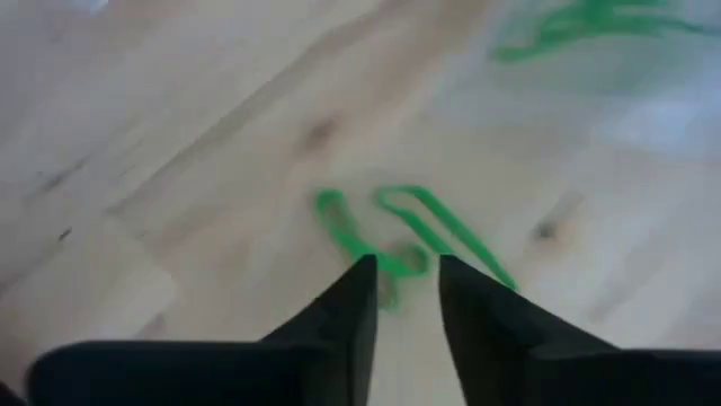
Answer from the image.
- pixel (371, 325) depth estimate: 84 mm
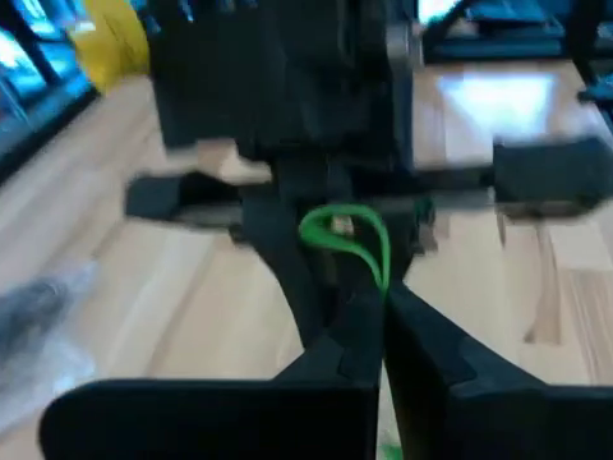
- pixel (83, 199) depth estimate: 515 mm
